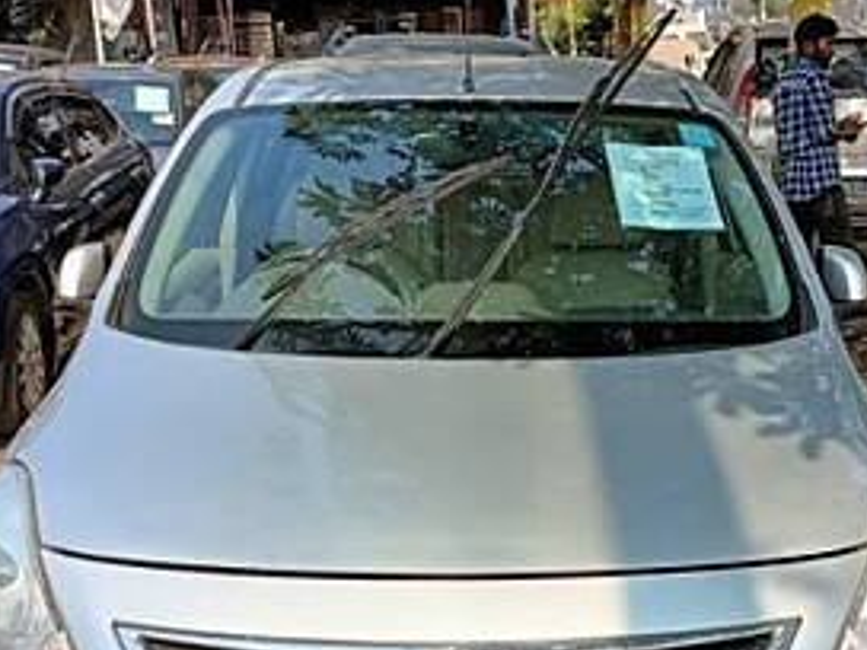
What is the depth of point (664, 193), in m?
3.490
